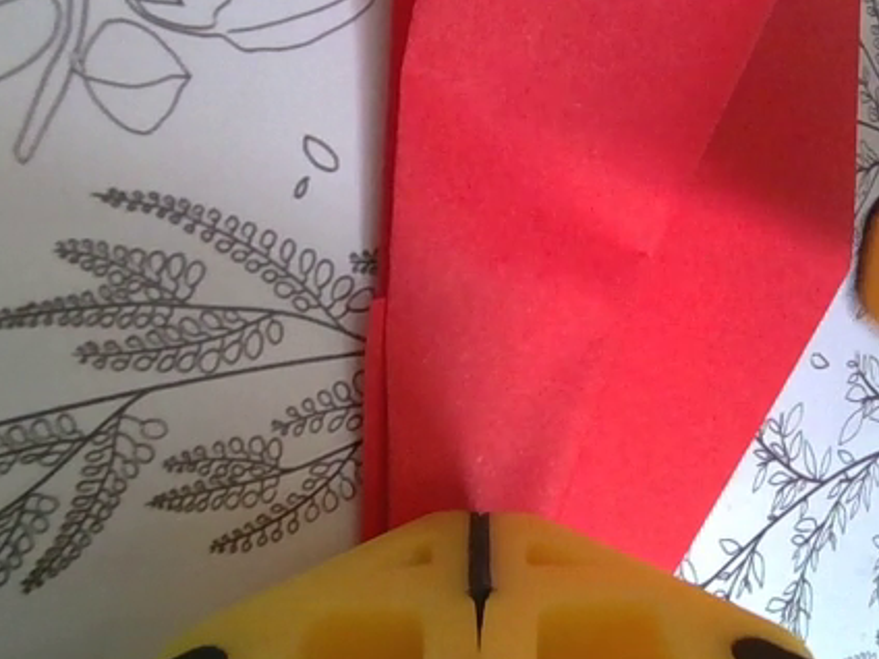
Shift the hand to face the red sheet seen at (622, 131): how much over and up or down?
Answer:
right 2 cm / up 4 cm
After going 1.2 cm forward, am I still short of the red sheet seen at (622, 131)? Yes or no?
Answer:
yes
